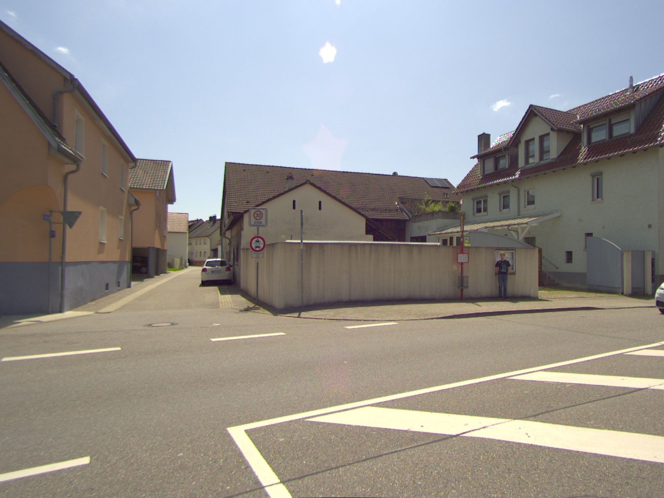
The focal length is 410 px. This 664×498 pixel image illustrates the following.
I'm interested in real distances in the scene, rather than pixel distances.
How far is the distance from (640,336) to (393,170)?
38900mm

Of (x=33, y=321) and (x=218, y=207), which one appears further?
(x=218, y=207)

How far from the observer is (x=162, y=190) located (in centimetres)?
3877

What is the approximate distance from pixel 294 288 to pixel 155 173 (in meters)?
26.6

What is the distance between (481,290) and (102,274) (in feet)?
53.0

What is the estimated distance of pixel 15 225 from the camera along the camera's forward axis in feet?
39.3

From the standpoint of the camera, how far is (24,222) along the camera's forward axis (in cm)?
1217

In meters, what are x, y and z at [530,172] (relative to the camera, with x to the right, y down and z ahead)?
(12.42, -4.60, 25.11)

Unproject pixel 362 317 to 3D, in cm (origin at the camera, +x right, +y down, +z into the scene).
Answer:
(78, 170, 1045)

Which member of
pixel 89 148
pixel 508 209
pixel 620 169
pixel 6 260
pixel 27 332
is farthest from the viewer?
pixel 508 209

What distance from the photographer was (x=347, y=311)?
11.4m

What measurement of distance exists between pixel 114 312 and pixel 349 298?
7.14m

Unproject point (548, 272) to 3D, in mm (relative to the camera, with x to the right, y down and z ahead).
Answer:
(13247, 1401, 24479)

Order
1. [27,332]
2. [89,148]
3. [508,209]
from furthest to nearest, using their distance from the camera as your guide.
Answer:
1. [508,209]
2. [89,148]
3. [27,332]

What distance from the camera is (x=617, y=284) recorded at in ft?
60.3

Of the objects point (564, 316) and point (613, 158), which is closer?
point (564, 316)

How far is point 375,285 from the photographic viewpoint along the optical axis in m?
14.0

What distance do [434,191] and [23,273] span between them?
34.7 metres

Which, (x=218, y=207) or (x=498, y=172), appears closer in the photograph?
(x=498, y=172)

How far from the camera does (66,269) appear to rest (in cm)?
1387

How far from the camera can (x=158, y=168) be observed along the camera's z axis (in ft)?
118

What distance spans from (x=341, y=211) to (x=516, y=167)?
12813 millimetres

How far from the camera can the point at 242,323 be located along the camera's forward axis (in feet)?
31.8
